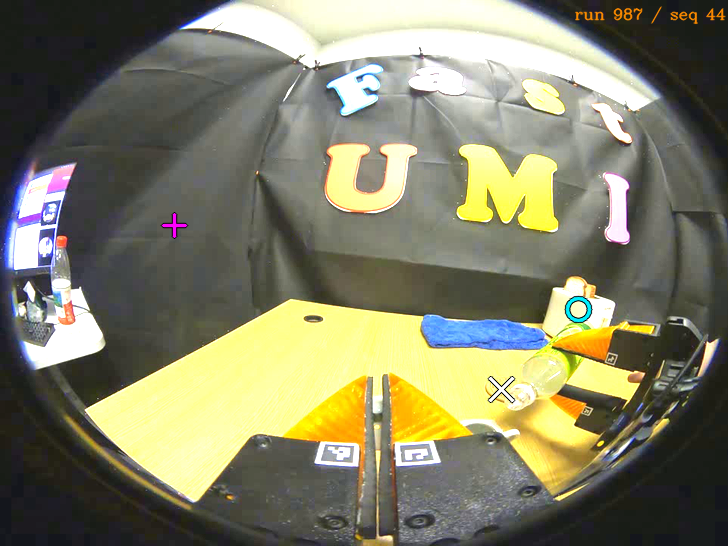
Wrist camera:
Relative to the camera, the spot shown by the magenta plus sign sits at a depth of 57.4cm.
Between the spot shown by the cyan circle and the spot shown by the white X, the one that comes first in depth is the spot shown by the white X.
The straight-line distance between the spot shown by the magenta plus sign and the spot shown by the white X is 94.7cm.
